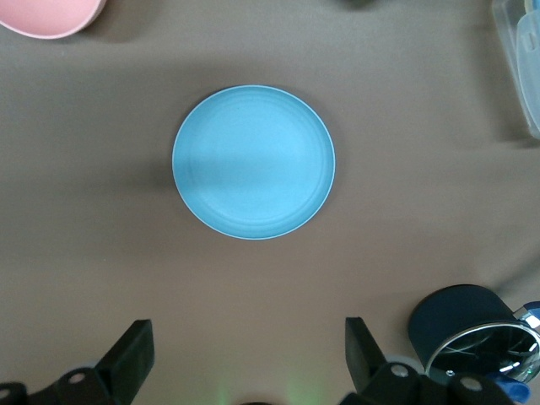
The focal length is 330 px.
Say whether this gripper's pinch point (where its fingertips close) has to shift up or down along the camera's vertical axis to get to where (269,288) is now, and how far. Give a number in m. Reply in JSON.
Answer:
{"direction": "down", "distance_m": 0.070}

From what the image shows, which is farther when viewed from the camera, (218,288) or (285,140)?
(218,288)

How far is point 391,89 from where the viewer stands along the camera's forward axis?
38.2cm

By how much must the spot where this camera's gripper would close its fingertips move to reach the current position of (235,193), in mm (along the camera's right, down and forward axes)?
(-37, -73, 272)

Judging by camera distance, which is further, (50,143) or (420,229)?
(420,229)

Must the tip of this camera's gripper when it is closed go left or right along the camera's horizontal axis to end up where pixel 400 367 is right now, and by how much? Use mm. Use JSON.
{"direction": "right", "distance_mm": 52}

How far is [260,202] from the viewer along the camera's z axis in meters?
0.441

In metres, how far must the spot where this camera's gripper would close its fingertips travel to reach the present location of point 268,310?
0.377

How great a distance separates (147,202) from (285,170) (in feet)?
0.628

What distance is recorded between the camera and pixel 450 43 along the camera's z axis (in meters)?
0.362

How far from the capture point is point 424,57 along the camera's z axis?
36.8 cm

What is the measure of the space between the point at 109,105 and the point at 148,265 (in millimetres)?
230

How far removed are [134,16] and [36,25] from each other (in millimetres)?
93

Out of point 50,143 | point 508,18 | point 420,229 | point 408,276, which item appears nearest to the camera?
point 508,18

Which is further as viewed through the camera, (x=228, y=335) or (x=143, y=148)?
(x=228, y=335)

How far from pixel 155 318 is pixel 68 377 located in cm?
46.1

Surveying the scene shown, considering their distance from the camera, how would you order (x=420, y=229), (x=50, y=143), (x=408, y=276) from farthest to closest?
(x=408, y=276), (x=420, y=229), (x=50, y=143)

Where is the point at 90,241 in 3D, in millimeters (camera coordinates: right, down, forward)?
(-259, 54, 463)

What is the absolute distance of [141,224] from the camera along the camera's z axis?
0.453 meters

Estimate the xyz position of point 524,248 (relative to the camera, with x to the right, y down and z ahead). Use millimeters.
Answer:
(376, 67, 482)

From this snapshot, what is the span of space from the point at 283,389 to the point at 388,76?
22.00 inches

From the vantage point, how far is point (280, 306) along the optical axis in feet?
1.708

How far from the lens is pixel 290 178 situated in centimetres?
42.7

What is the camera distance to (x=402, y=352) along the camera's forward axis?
0.573m

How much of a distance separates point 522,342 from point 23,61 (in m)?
0.720

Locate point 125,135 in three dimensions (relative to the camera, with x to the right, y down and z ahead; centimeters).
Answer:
(-18.1, -8.4, 40.1)

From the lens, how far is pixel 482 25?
35.4 centimetres
